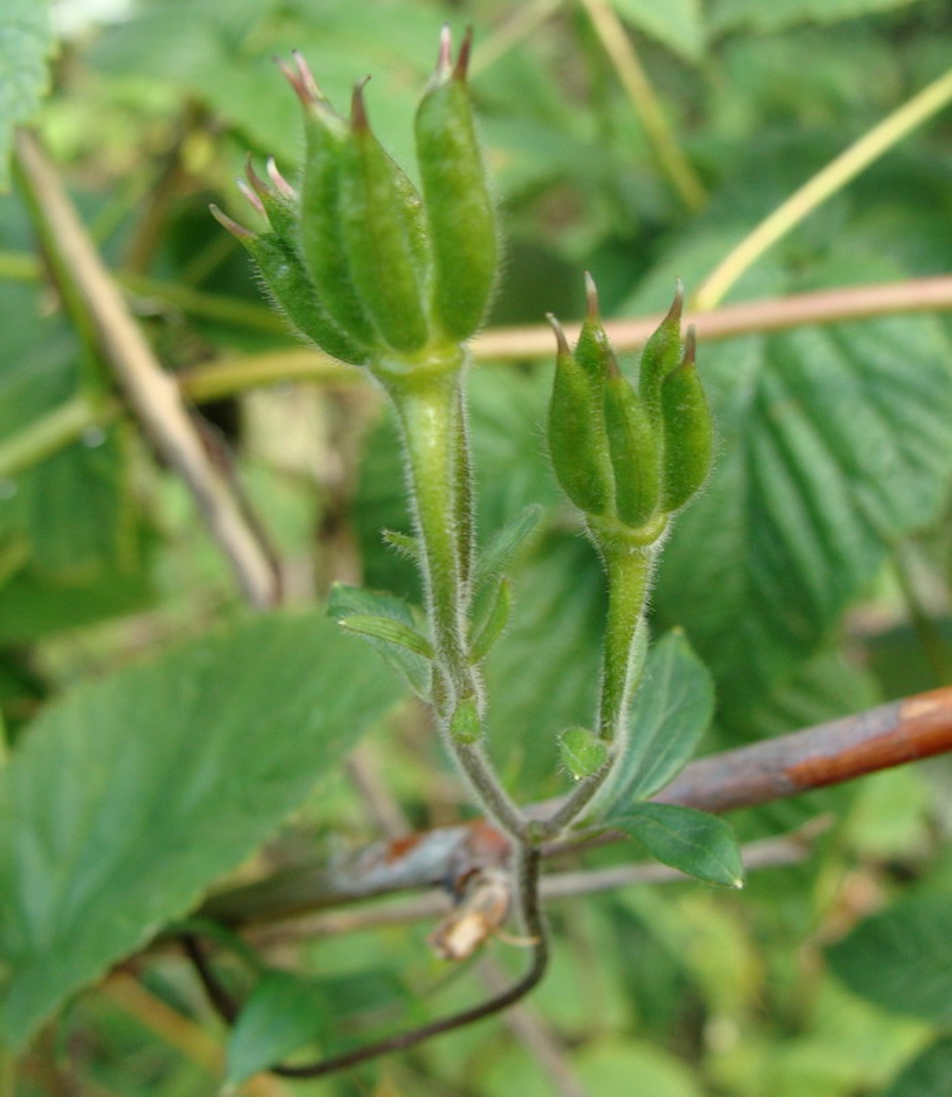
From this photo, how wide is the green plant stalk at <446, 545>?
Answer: 3 millimetres
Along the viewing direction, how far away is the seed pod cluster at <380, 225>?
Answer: 95 millimetres
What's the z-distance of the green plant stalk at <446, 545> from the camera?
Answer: 102 millimetres
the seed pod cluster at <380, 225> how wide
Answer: 19 millimetres
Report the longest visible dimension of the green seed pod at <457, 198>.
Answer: 17 millimetres
